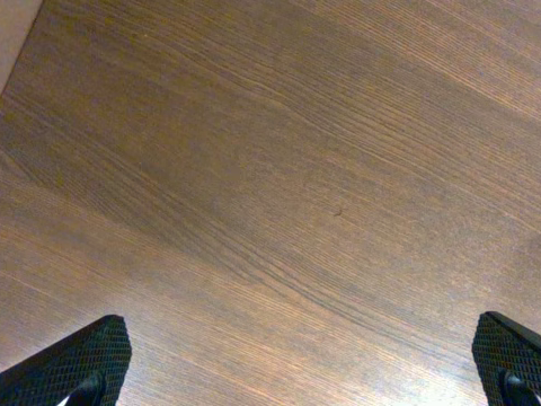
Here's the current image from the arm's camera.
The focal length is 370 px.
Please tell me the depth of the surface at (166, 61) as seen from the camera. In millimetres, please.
It's 378 mm away.
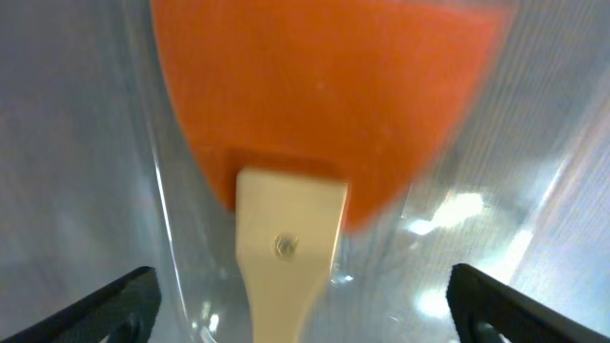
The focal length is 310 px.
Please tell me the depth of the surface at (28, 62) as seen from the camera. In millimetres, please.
It's 107 mm away.
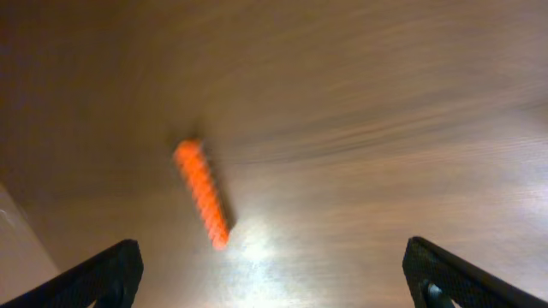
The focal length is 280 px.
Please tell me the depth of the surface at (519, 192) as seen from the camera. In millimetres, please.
It's 226 mm away.
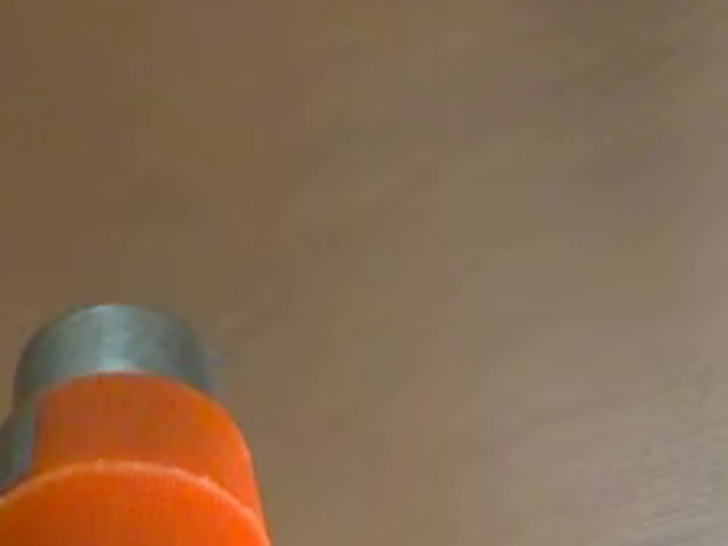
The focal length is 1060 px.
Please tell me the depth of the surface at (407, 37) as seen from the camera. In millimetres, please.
It's 268 mm away.
